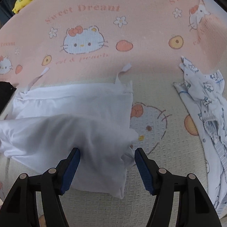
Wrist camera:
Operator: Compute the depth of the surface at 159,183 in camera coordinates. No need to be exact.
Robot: 6 centimeters.
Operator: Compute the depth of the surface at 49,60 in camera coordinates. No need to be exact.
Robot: 39 centimeters.
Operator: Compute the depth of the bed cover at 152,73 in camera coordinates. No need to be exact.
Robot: 27 centimeters.
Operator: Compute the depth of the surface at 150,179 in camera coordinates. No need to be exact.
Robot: 7 centimeters.
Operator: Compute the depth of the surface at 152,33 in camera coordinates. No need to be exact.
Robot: 36 centimeters.
